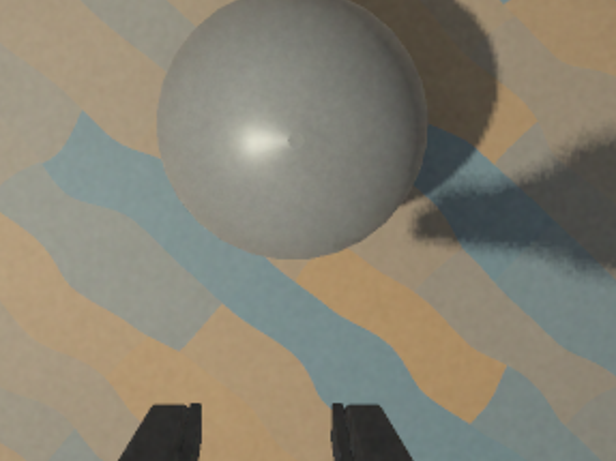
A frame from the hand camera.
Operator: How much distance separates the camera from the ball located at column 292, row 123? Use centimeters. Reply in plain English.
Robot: The ball located at column 292, row 123 is at a depth of 17.5 centimeters.
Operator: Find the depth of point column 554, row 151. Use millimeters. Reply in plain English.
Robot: In this image, the depth of point column 554, row 151 is roughly 246 millimeters.
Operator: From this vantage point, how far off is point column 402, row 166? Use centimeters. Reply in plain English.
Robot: The estimated depth of point column 402, row 166 from the camera is 19.0 centimeters.
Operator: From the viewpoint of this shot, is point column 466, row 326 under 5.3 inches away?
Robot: no
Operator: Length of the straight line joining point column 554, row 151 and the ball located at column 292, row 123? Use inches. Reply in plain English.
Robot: Taking depth into account, point column 554, row 151 and the ball located at column 292, row 123 are 4.1 inches apart.
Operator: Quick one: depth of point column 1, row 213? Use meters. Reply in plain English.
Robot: Point column 1, row 213 has a depth from the camera of 0.243 meters.
